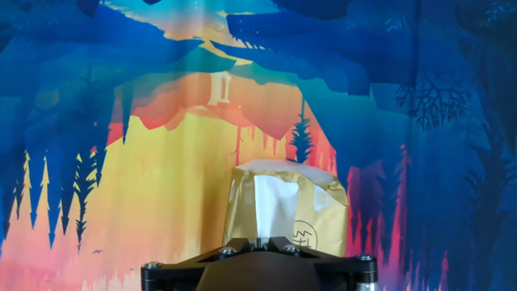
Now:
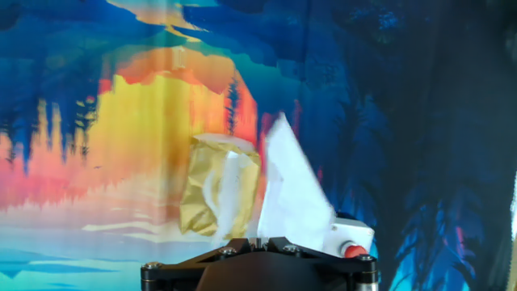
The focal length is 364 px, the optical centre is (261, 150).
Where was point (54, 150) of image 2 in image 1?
[39, 226]
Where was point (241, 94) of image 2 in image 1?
[312, 138]
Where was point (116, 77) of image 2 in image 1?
[132, 119]
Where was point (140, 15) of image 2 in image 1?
[168, 31]
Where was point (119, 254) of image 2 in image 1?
out of view
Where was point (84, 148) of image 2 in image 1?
[80, 223]
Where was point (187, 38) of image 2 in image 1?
[235, 60]
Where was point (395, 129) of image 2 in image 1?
out of view
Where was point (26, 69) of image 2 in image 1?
[9, 111]
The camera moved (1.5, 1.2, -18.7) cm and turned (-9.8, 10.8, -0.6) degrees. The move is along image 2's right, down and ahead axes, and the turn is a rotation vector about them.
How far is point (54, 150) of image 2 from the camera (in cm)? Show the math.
In image 1: (39, 226)
Lens distortion: small
Corrected for the turn = (39, 226) rotated by (9.8, -10.8, 0.6) degrees = (-63, 166)
Parallax in x = -63 - 54 = -117 px
Pixels from centre = -63 - 261 = -324 px
Depth = (focal length × move right - pixels from centre × move ahead) / parallax = (364 × 1.5 - (-324) × (-18.7)) / (-117) = (546 - 6058.8) / (-117) = -5512.8 / (-117) = 47.1 cm
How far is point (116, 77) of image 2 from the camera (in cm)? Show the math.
In image 1: (132, 119)
Lens distortion: small
Corrected for the turn = (132, 119) rotated by (9.8, -10.8, 0.6) degrees = (43, 47)
Parallax in x = 43 - 116 = -73 px
Pixels from centre = 43 - 261 = -218 px
Depth = (focal length × move right - pixels from centre × move ahead) / parallax = (364 × 1.5 - (-218) × (-18.7)) / (-73) = (546 - 4076.6) / (-73) = -3530.6 / (-73) = 48.4 cm
